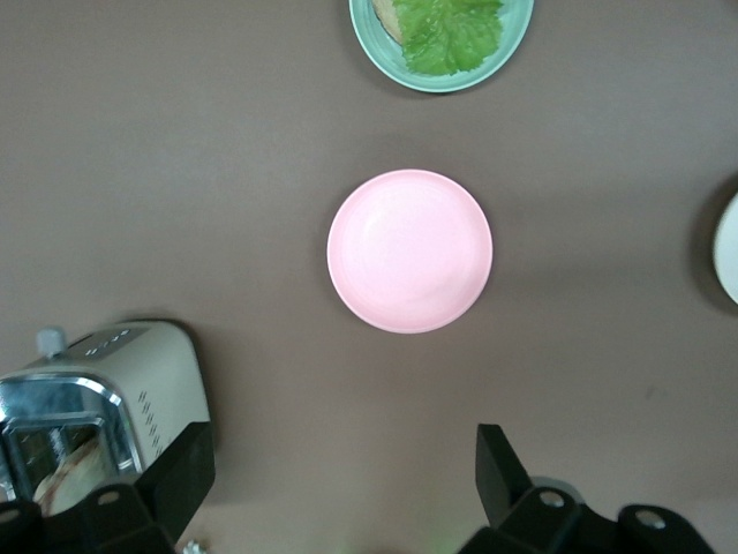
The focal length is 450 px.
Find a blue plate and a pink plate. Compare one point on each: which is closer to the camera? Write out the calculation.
Blue plate: pixel (383, 51), depth ≈ 50.3 cm
Pink plate: pixel (411, 237), depth ≈ 56.0 cm
Depths: 50.3 < 56.0
Closer: blue plate
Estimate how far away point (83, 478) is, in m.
0.443
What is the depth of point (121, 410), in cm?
43.6
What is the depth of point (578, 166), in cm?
53.6
